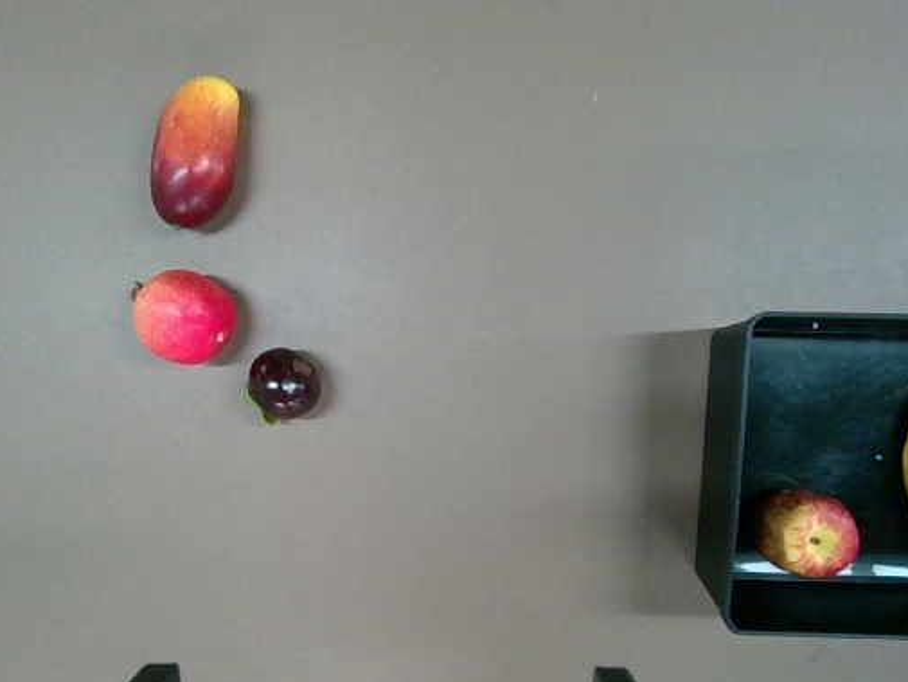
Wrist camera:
Q: how long the red-yellow mango-like fruit seen at (195, 143) in real life
In inches, please. Roughly is fine.
A: Approx. 5in
Q: The red-yellow mango-like fruit seen at (195, 143) — depth? In inches, please. Roughly is fine.
A: Approx. 21in
Q: Compared to 1.1in, is the red-yellow mango-like fruit seen at (195, 143) wider?
A: Yes
